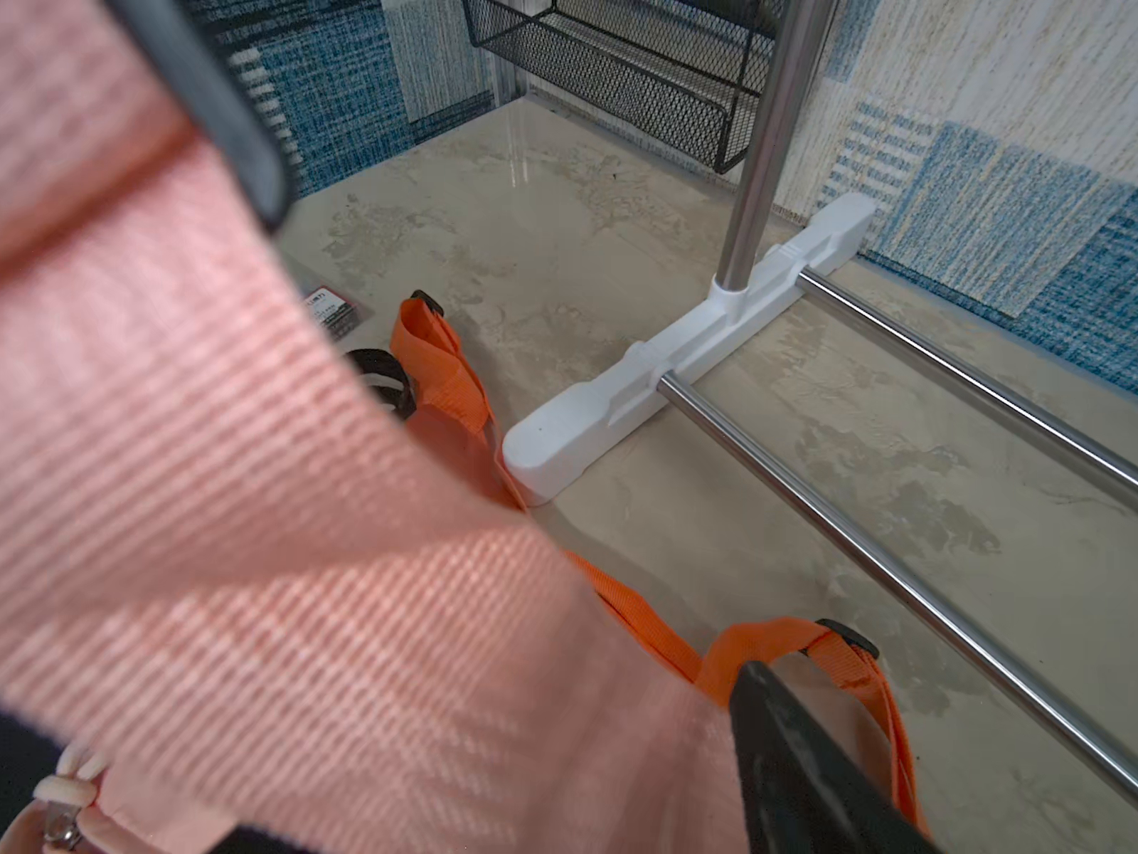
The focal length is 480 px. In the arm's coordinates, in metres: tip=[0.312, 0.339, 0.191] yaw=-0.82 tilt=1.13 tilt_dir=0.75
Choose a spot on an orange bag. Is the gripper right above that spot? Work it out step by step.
Orange bag: pixel (451, 425)
Spot straight below the gripper: (571, 774)
Error right in the image ~ -0.078 m
Error up in the image ~ 0.161 m
Image right, in the arm's axes = (cos(yaw), sin(yaw)) = (cos(-0.82), sin(-0.82)) = (0.682, -0.731)
Image up, in the arm's axes = (-sin(yaw), cos(yaw)) = (0.731, 0.682)
Move = error right * image right + error up * image up = -0.078 * (0.682, -0.731) + 0.161 * (0.731, 0.682) = (0.064, 0.167) m
Target = tip + move = (0.312, 0.339) + (0.064, 0.167) = (0.376, 0.506) m
Distance to move = sqrt(0.064**2 + 0.167**2) = 0.179 m
Lined up (within 0.02 m)? 0.179 >= 0.02, so no
